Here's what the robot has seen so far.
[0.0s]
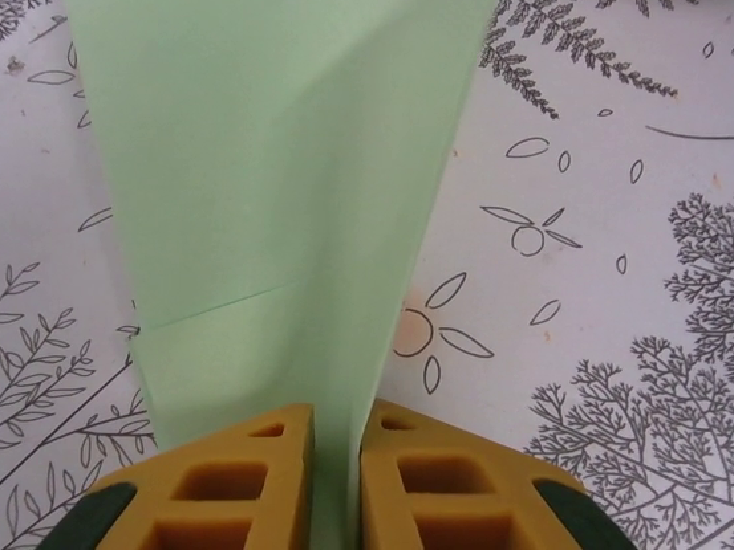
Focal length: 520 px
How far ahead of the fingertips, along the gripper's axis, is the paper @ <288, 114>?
Only counting the approach direction, the paper @ <288, 114> is forward of the fingertip plane by 44 millimetres.

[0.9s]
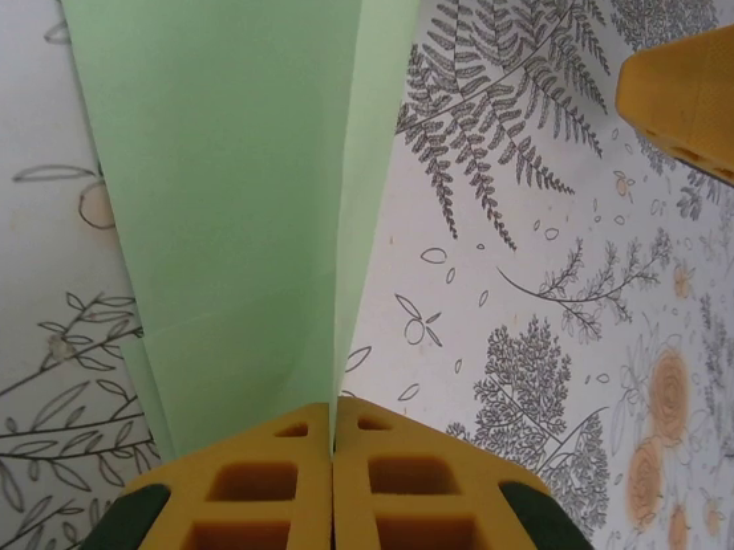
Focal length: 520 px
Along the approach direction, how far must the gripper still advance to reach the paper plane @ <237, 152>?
The forward distance from the fingertips along the approach axis to the paper plane @ <237, 152> is 32 millimetres.

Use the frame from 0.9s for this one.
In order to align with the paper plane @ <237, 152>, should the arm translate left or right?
Measured against the claw, the paper plane @ <237, 152> lies left.

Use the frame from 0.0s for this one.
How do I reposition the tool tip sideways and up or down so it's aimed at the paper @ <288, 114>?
The planar move that aligns the end effector with the paper @ <288, 114> is 10 millimetres to the left and 46 millimetres up.

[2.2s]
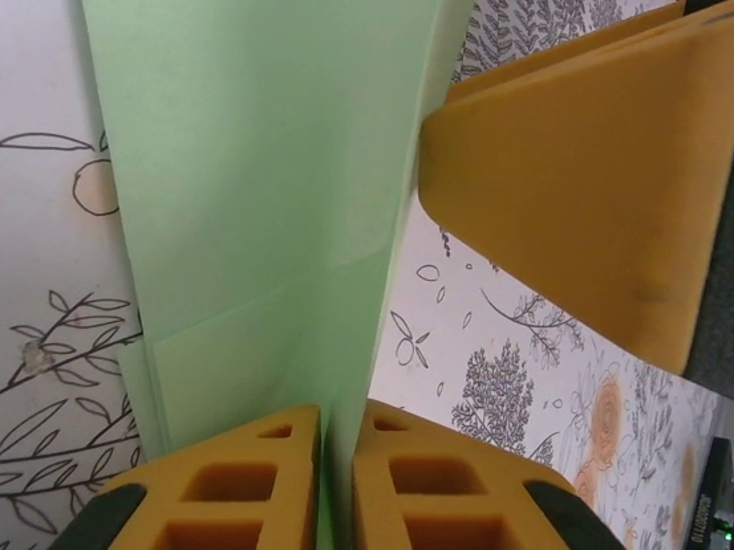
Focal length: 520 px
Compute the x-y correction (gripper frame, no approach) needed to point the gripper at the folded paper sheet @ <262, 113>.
Aligning the claw with the folded paper sheet @ <262, 113> in the tool frame takes 13 millimetres to the left and 51 millimetres up.

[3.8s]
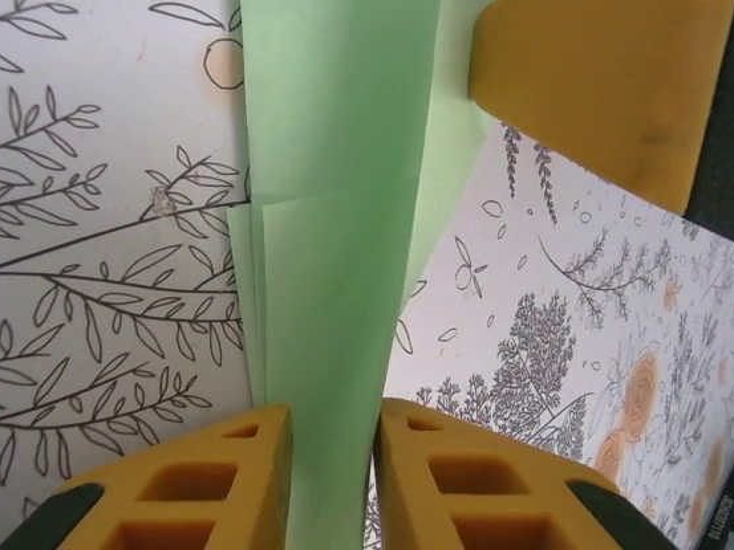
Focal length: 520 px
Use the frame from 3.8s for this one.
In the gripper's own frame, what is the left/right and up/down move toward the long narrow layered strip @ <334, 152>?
Centering the claw on the long narrow layered strip @ <334, 152> means moving it 0 millimetres to the right and 45 millimetres up.

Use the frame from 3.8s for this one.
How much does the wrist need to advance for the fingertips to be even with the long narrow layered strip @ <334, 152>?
The fingertips would draw level with the long narrow layered strip @ <334, 152> after a forward move of 17 millimetres.

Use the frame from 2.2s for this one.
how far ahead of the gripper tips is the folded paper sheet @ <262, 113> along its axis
The approach-axis offset between the TCP and the folded paper sheet @ <262, 113> is 22 millimetres.

